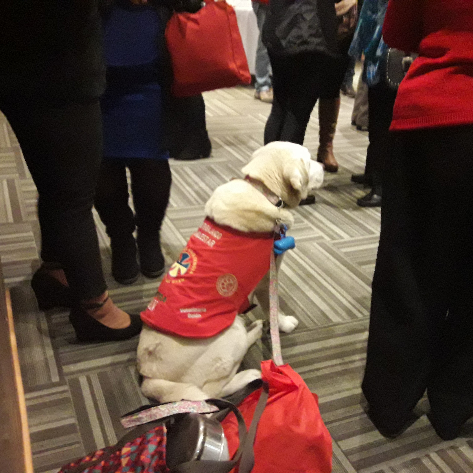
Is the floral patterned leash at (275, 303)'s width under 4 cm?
Yes.
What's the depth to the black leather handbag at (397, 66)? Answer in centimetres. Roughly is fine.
Somewhere near 282 cm.
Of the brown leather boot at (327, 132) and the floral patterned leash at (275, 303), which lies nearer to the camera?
It looks like the floral patterned leash is nearer.
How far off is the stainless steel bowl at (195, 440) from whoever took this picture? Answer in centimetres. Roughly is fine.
Depth: 162 cm.
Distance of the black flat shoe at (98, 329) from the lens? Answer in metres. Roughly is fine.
Approximately 2.35 m.
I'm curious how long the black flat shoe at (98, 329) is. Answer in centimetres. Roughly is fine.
around 24 cm
